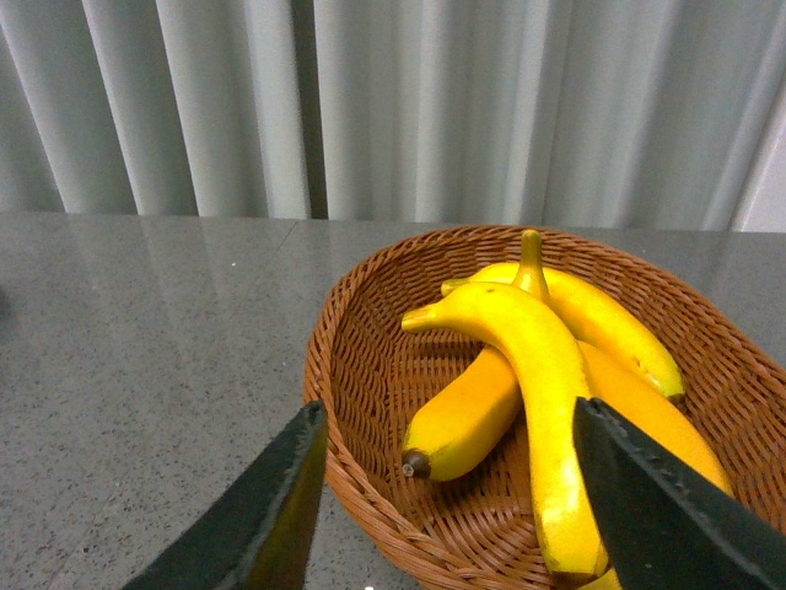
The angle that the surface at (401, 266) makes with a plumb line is 14 deg.
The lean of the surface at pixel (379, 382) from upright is 40 deg.
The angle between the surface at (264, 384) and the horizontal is 0 deg.
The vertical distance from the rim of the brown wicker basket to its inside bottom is 2 inches.
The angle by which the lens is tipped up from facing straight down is 61 deg.
